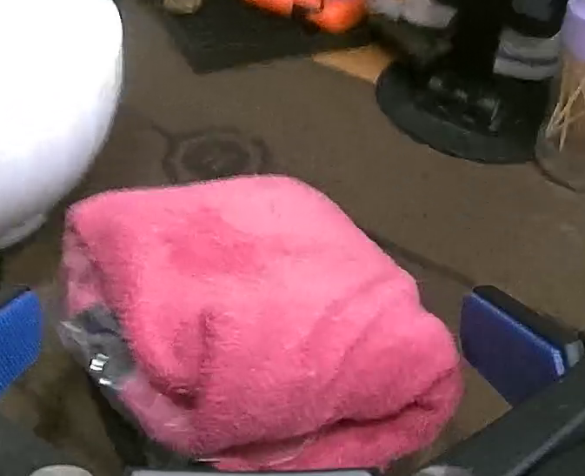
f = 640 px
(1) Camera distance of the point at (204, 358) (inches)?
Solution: 4.9
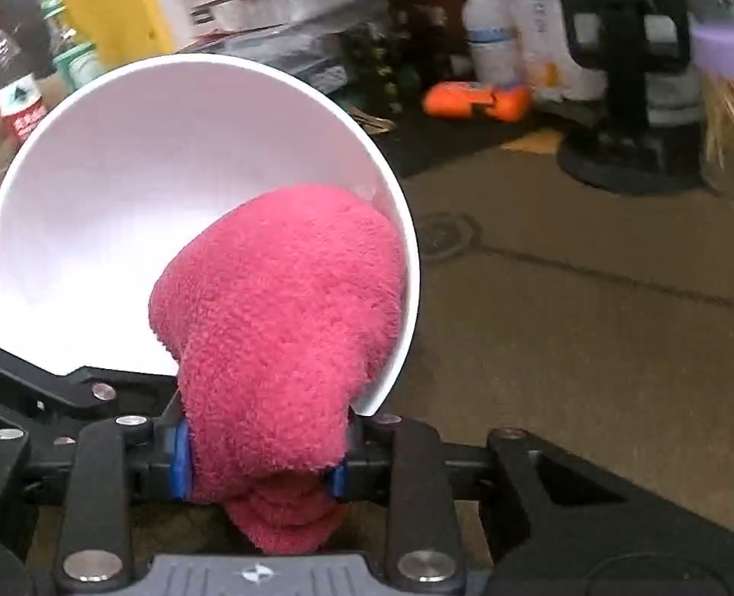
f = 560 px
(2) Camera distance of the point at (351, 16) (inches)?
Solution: 14.6
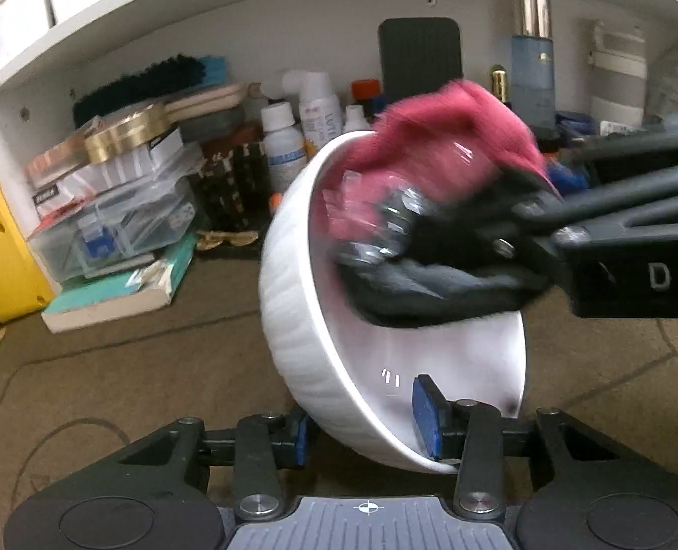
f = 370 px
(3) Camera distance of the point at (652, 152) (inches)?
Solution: 3.6
